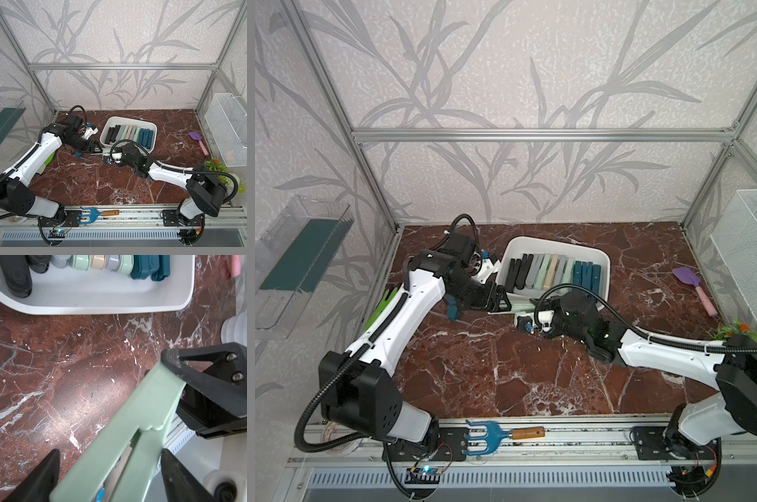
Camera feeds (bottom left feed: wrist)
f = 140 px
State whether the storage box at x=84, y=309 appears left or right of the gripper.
left
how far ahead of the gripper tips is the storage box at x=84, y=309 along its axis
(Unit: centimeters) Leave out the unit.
13.6
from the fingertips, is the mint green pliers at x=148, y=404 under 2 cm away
no
